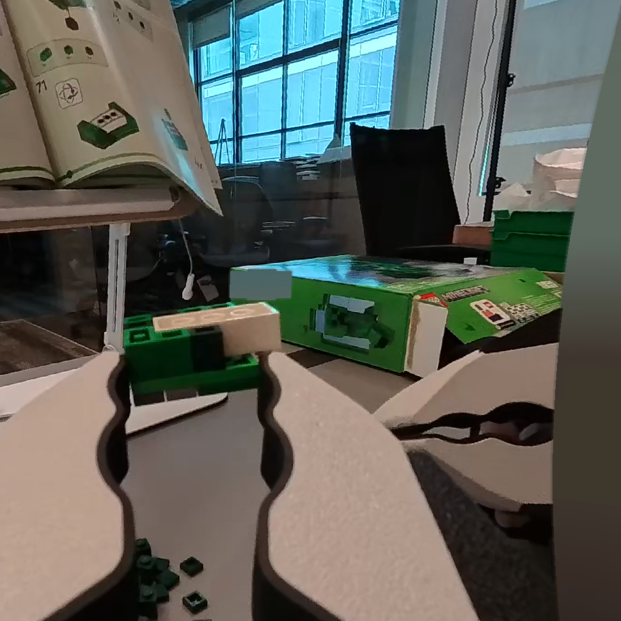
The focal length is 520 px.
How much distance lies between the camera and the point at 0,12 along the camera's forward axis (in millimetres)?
320

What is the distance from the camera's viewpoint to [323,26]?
17.885ft

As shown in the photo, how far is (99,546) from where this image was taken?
65mm

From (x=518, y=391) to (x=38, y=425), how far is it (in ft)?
0.577

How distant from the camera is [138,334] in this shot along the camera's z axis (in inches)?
4.88

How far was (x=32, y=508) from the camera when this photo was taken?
0.069 metres

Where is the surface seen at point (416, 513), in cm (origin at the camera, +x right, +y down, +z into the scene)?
(1.6, 3.3, 8.2)

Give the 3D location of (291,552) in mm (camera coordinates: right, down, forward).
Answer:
(-3, 35, 71)

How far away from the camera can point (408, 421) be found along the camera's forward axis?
200 mm

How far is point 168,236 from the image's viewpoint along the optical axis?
3439 mm

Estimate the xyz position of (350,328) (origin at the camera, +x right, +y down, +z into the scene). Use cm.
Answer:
(3.4, 2.4, 53.8)

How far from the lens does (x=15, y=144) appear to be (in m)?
0.300

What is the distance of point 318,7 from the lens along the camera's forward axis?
546.3 cm
